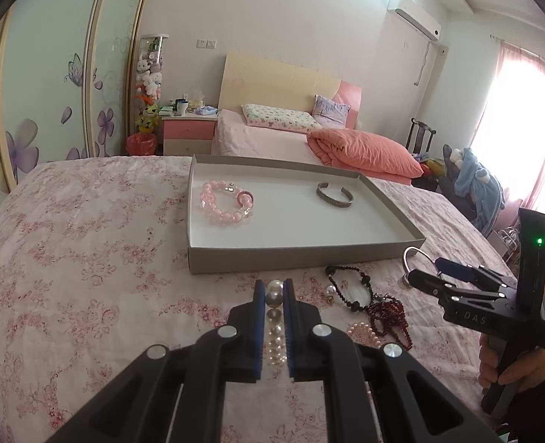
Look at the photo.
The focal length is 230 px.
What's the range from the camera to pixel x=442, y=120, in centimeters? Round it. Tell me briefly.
In this image, the depth of pixel x=442, y=120 is roughly 214 centimeters.

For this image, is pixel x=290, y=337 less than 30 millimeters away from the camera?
No.

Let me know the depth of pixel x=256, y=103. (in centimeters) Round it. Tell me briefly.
Pixel x=256, y=103 appears at a camera distance of 197 centimeters.

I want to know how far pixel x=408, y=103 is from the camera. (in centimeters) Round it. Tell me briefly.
Pixel x=408, y=103 is at a depth of 239 centimeters.

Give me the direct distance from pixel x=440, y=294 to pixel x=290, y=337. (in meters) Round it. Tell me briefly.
Pixel x=440, y=294 and pixel x=290, y=337 are 0.16 meters apart.

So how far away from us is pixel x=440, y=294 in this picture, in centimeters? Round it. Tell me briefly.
The depth of pixel x=440, y=294 is 15 centimeters.

